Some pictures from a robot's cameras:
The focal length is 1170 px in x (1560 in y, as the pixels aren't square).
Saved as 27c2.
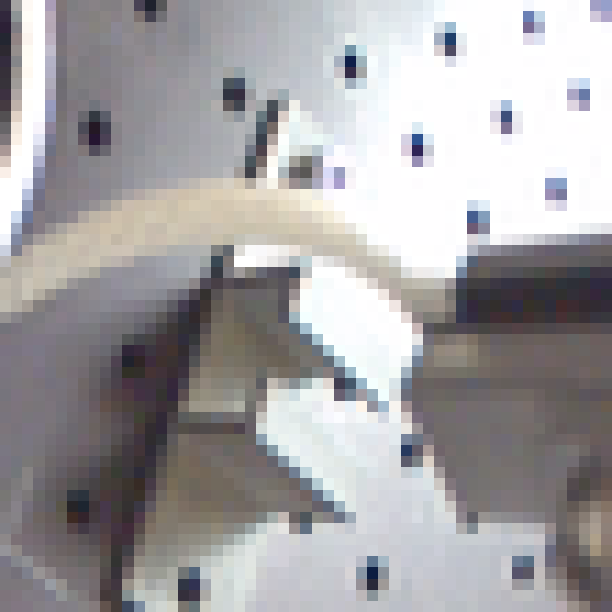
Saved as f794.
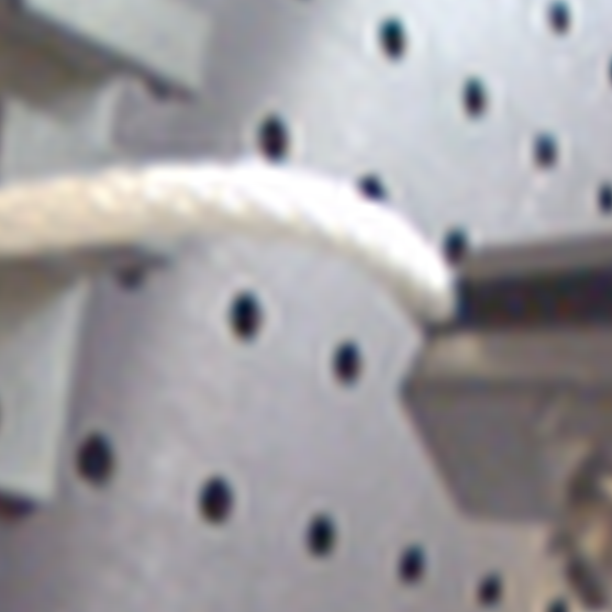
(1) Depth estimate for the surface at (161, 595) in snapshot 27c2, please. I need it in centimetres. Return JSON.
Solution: {"result_cm": 22.4}
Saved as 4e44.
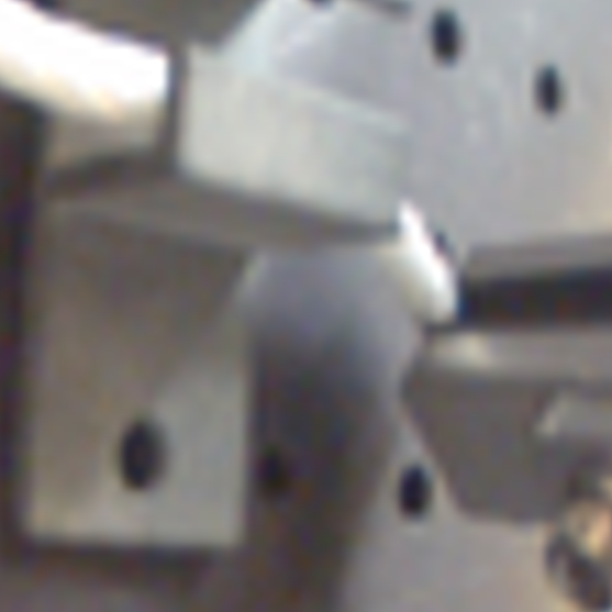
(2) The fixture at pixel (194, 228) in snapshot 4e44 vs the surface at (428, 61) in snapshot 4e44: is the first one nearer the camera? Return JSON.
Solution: {"result": true}
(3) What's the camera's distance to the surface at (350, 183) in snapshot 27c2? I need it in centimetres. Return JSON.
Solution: {"result_cm": 25.5}
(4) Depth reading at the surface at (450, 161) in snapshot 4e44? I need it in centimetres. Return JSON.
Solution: {"result_cm": 16.8}
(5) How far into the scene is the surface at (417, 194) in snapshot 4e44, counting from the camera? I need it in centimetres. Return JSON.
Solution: {"result_cm": 16.3}
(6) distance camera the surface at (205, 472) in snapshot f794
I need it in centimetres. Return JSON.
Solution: {"result_cm": 19.6}
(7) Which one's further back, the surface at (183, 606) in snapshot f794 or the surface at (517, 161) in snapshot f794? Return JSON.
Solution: {"result": "surface at (517, 161) in snapshot f794"}
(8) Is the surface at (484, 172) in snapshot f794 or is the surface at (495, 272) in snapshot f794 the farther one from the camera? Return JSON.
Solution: {"result": "surface at (484, 172) in snapshot f794"}
